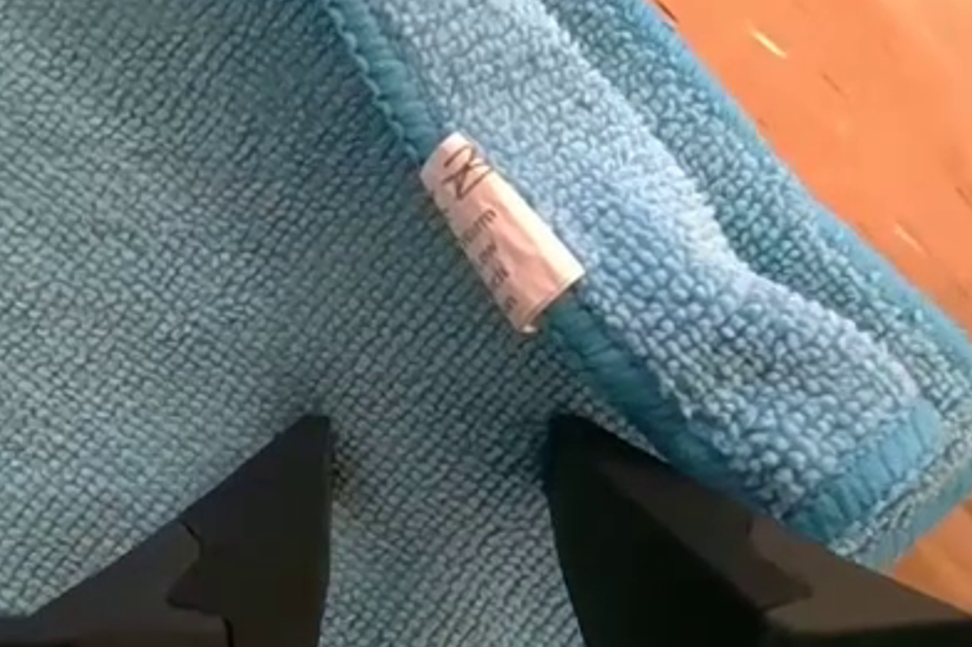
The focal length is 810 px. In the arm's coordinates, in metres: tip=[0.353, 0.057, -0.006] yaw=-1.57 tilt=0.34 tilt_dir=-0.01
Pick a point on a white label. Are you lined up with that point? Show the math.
White label: at (502, 231)
Where the gripper would land: (454, 447)
Offset right in the image ≈ 0.004 m
Offset up in the image ≈ 0.028 m
Image right, in the arm's axes = (cos(yaw), sin(yaw)) = (cos(-1.57), sin(-1.57)) = (0.001, -1.000)
Image up, in the arm's axes = (-sin(yaw), cos(yaw)) = (1.000, 0.001)
Move = offset right · image right + offset up · image up = 0.004 · (0.001, -1.000) + 0.028 · (1.000, 0.001) = (0.028, -0.004) m
Target = tip + move = (0.353, 0.057) + (0.028, -0.004) = (0.381, 0.053) m
Distance to move = √(0.028² + (-0.004)²) = 0.028 m
Lined up (within 0.02 m)? 0.028 ≥ 0.02, so no
